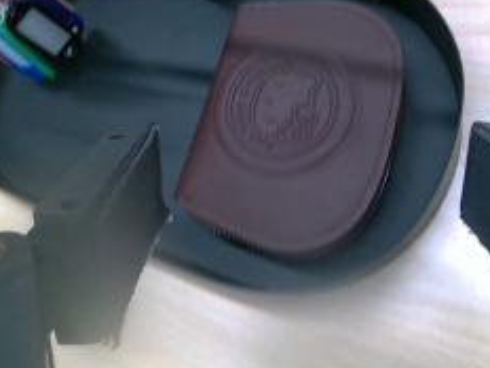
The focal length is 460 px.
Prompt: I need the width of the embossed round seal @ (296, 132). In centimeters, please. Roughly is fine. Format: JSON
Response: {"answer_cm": 6}

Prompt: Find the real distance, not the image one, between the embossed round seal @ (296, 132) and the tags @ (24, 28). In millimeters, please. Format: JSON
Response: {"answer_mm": 164}

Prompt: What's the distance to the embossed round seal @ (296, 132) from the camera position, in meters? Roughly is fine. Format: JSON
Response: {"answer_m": 0.19}

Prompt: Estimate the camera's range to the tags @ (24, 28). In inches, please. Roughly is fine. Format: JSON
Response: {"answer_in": 10}

